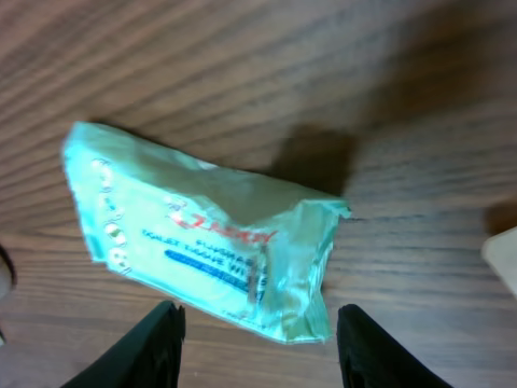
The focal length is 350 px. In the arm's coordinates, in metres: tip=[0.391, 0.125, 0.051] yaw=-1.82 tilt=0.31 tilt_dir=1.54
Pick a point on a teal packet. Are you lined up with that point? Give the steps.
Teal packet: at (214, 232)
Going straight down, the gripper lands at: (294, 255)
Error right in the picture: about -0.028 m
Error up in the picture: about 0.004 m
Picture right, in the arm's axes = (cos(yaw), sin(yaw)) = (cos(-1.82), sin(-1.82)) = (-0.247, -0.969)
Picture up, in the arm's axes = (-sin(yaw), cos(yaw)) = (0.969, -0.247)
Move = error right * picture right + error up * picture up = -0.028 * (-0.247, -0.969) + 0.004 * (0.969, -0.247) = (0.011, 0.026) m
New position = tip + move = (0.391, 0.125) + (0.011, 0.026) = (0.402, 0.151) m
Distance to move = sqrt(0.011^2 + 0.026^2) = 0.028 m
Lined up (within 0.02 m)? 0.028 >= 0.02, so no
